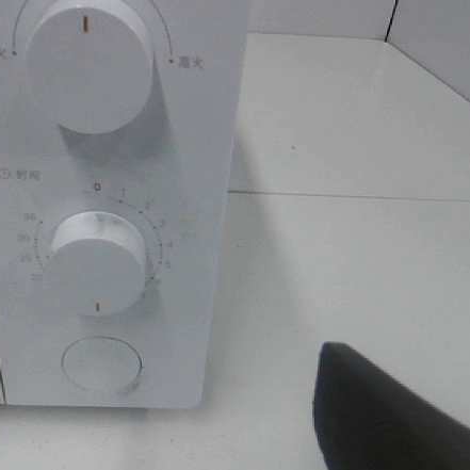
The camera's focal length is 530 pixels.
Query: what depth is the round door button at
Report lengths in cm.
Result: 24.0 cm.
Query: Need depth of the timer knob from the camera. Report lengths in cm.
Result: 18.8 cm.
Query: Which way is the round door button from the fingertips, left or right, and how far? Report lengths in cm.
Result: 2.6 cm to the left.
